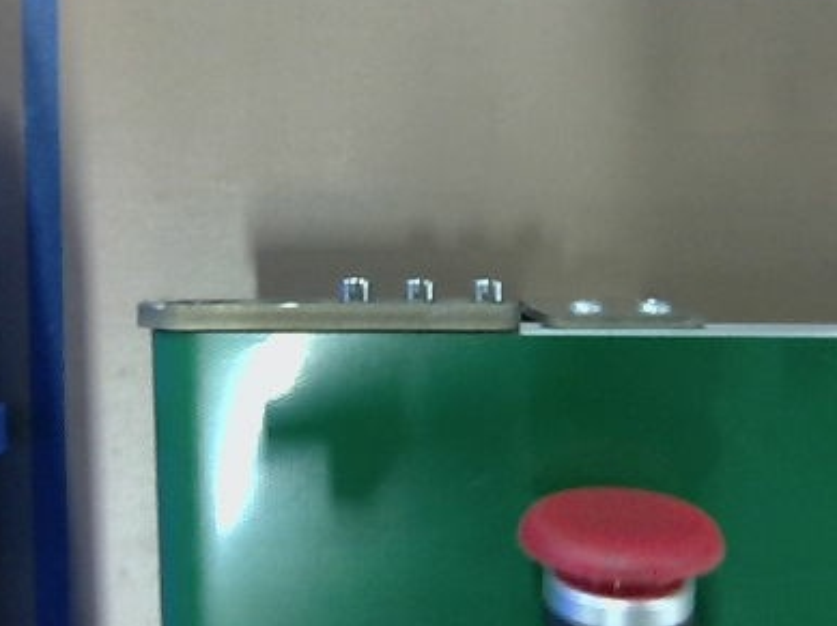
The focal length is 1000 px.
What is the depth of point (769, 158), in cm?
27.4
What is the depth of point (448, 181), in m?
0.275
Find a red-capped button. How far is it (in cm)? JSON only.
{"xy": [627, 543], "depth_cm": 20.7}
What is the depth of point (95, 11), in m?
0.271
